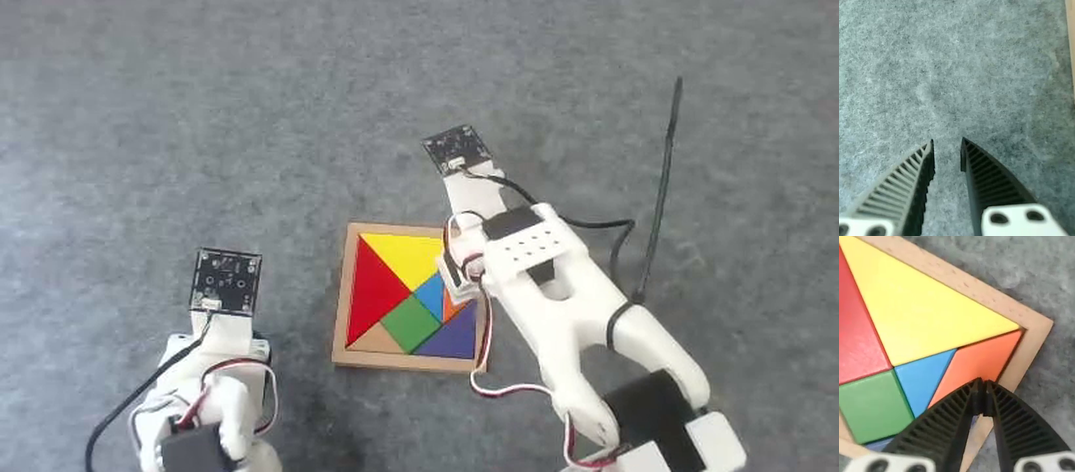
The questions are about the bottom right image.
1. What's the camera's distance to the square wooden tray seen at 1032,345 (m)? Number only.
0.124
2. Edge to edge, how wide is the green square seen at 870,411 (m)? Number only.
0.039
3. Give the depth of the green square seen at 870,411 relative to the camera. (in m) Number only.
0.134
